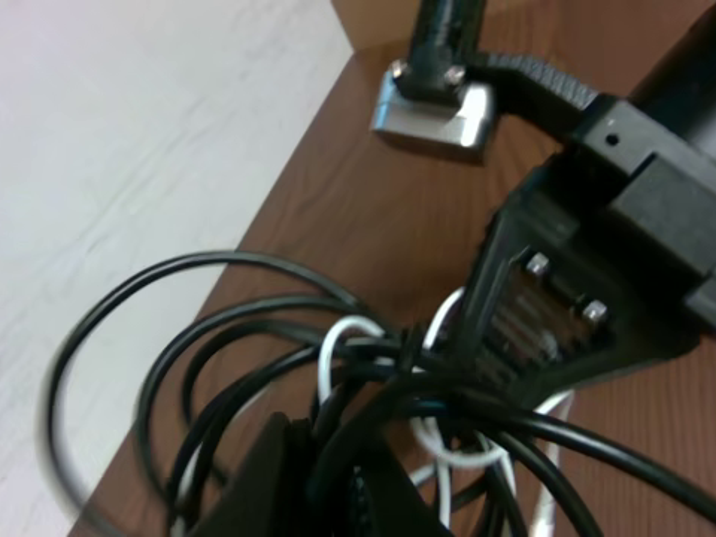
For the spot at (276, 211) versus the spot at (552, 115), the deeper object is the spot at (276, 211).
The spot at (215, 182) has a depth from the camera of 57cm.
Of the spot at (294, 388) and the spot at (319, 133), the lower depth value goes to the spot at (294, 388).
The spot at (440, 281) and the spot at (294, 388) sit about 16cm from each other.
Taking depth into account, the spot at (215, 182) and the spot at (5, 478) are 36cm apart.
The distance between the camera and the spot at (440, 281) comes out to 43cm.
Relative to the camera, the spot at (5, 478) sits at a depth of 37cm.
